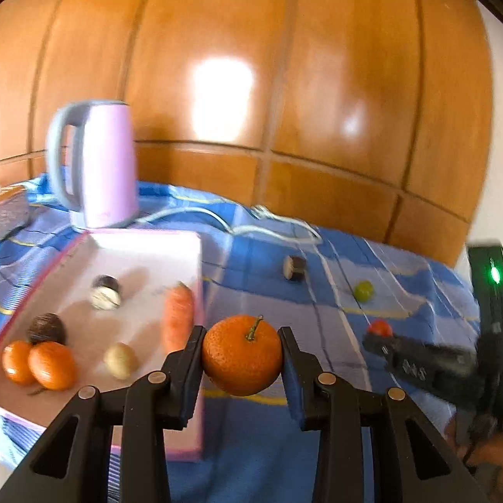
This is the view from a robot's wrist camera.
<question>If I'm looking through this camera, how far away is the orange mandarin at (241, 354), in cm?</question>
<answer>9 cm</answer>
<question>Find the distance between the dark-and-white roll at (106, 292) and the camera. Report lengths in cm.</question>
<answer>21 cm</answer>
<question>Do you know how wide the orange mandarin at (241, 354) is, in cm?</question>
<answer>4 cm</answer>
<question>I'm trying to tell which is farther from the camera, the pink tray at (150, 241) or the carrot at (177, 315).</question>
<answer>the pink tray</answer>
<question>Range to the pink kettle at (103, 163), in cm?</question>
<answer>32 cm</answer>
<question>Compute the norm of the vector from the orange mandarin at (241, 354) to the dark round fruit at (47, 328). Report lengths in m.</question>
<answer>0.18 m</answer>
